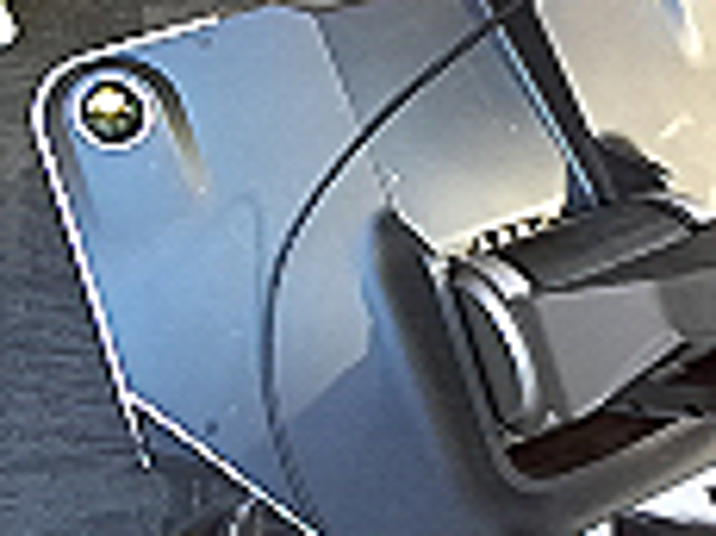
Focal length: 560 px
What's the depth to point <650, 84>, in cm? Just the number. 51.6
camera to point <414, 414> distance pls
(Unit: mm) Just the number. 407
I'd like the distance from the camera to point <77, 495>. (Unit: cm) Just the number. 61.8
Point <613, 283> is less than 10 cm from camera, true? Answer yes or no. No
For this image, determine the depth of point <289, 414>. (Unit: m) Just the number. 0.388
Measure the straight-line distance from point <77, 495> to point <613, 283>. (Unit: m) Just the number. 0.617
